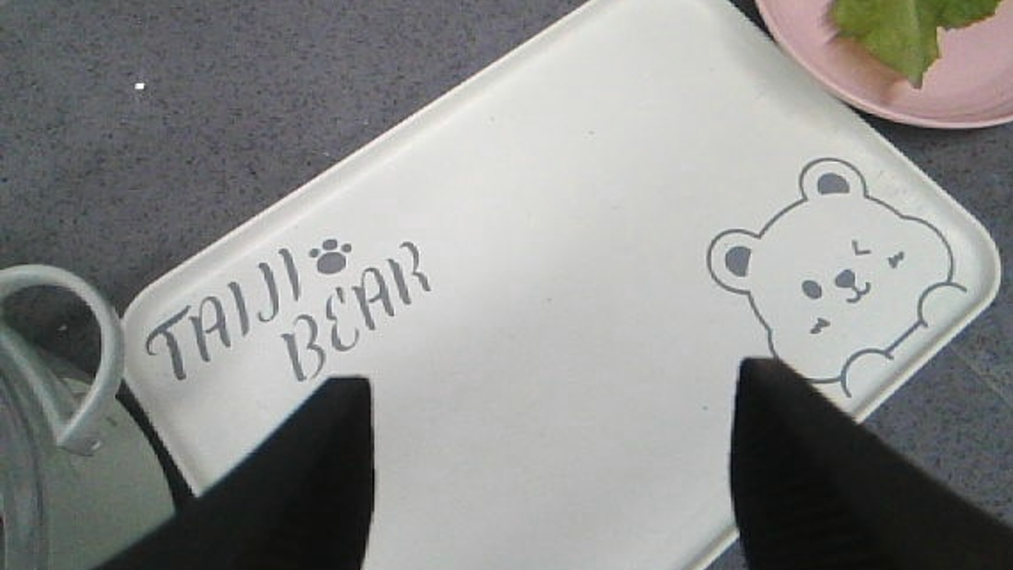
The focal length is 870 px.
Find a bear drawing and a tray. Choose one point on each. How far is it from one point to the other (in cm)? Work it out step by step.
Bear drawing: at (841, 276), depth ~ 45.0 cm
Tray: at (550, 267), depth ~ 44.9 cm
Difference in the image plane ~ 14.9 cm
Depth difference = 45.0 - 44.9 = 0.1 cm
Straight-line distance = sqrt(difference in the image plane**2 + depth difference**2) = sqrt(14.9**2 + 0.1**2) = 14.9 cm
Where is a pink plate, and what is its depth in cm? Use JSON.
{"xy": [1003, 68], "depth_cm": 51.0}
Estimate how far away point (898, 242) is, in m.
0.458
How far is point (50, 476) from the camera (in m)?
0.283
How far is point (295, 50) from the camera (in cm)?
51.4
